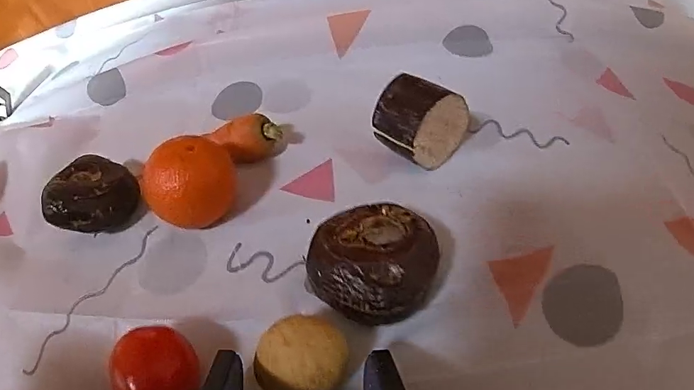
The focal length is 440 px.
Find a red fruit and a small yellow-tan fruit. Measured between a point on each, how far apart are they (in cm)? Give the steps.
Red fruit: at (155, 369), depth ~ 11.8 cm
Small yellow-tan fruit: at (301, 353), depth ~ 11.6 cm
Difference across the image ~ 4.3 cm
Depth difference = 11.8 - 11.6 = 0.2 cm
Total distance = sqrt(difference across the image**2 + depth difference**2) = sqrt(4.3**2 + 0.2**2) = 4.3 cm
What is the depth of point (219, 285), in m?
0.161
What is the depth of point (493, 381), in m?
0.116
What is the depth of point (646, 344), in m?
0.108
